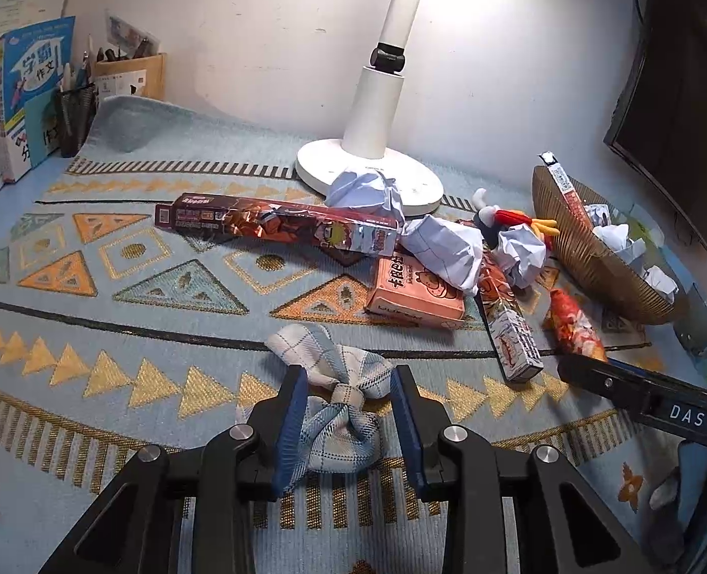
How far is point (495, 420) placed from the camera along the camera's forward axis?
148mm

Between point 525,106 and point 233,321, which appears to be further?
point 525,106

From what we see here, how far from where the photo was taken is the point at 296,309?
0.174 meters

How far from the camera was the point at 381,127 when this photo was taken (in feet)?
0.992

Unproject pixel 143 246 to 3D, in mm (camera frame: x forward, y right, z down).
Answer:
(180, -145, -29)

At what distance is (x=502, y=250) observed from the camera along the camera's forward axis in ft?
0.733

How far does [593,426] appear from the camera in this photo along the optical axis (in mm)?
154

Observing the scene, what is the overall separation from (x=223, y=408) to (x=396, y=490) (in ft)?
0.278

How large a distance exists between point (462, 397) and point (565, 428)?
3.23 inches

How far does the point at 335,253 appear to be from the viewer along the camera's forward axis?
219mm

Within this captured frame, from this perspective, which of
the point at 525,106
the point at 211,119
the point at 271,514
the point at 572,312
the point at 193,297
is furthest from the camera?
the point at 525,106

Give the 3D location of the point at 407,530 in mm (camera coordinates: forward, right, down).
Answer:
(100, 24, 102)

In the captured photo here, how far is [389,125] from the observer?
0.307 metres

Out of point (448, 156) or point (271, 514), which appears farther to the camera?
point (448, 156)

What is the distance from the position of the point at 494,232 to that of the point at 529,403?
15.1 cm

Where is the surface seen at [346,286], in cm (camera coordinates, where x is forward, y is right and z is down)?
(19.8, -0.4, 0.0)

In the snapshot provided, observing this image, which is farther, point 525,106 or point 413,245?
point 525,106

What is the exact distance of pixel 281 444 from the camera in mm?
72

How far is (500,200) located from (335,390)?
1.216ft

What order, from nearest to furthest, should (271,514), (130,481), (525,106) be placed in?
(130,481) → (271,514) → (525,106)

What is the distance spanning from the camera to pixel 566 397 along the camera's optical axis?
168 millimetres

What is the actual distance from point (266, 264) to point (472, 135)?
14.28 inches

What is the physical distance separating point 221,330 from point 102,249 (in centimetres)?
12.1
